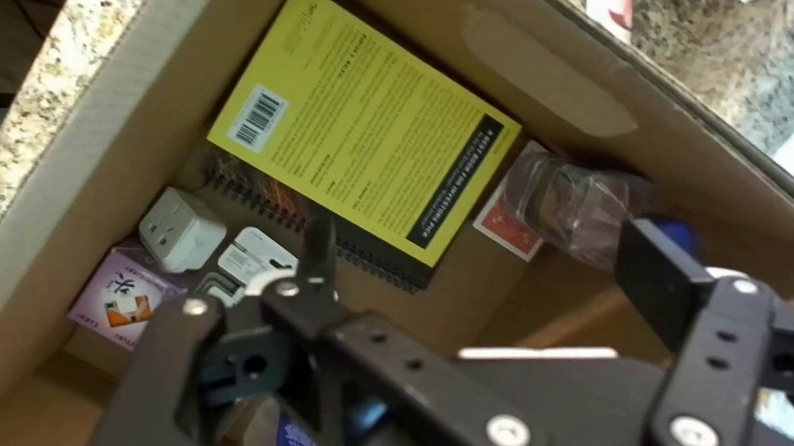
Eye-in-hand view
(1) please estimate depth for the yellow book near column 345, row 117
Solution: Roughly 0.405 m from the viewpoint.
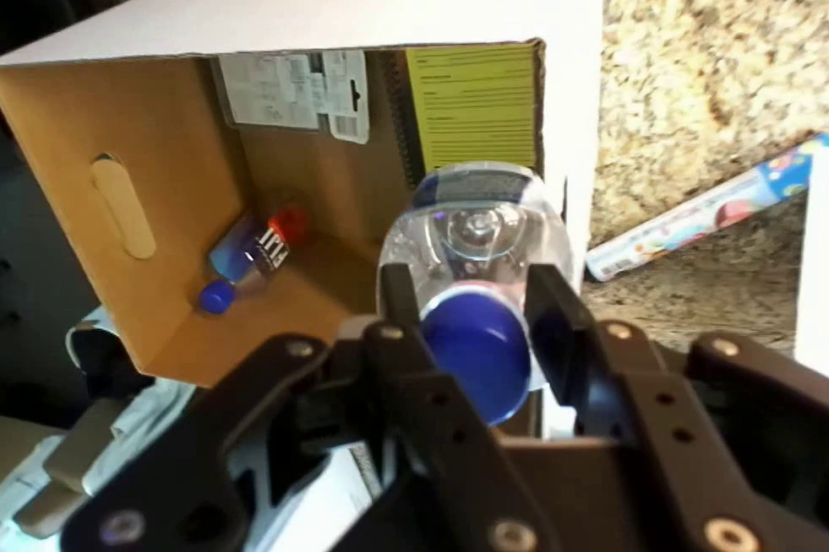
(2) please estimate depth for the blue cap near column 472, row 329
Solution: Roughly 0.152 m from the viewpoint.
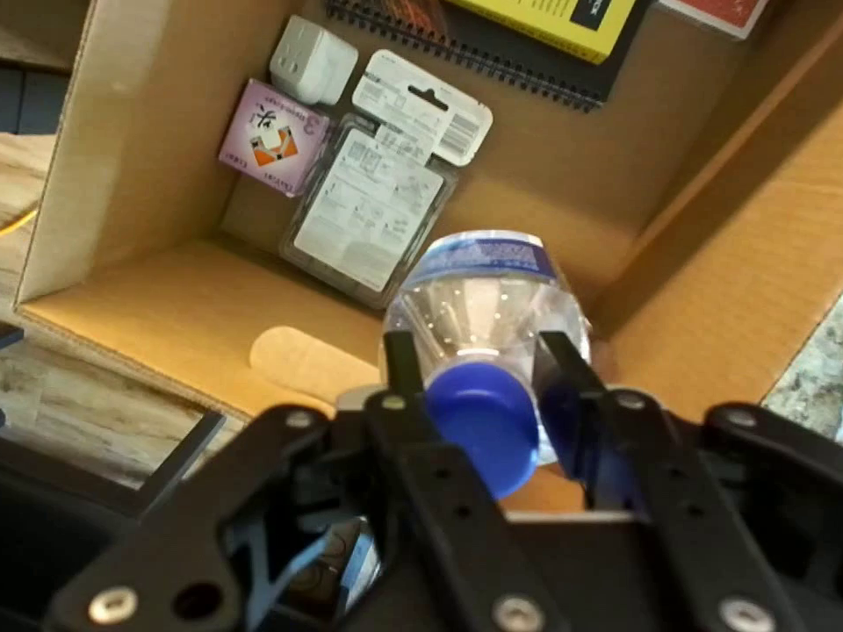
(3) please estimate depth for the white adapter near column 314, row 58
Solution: Roughly 0.438 m from the viewpoint.
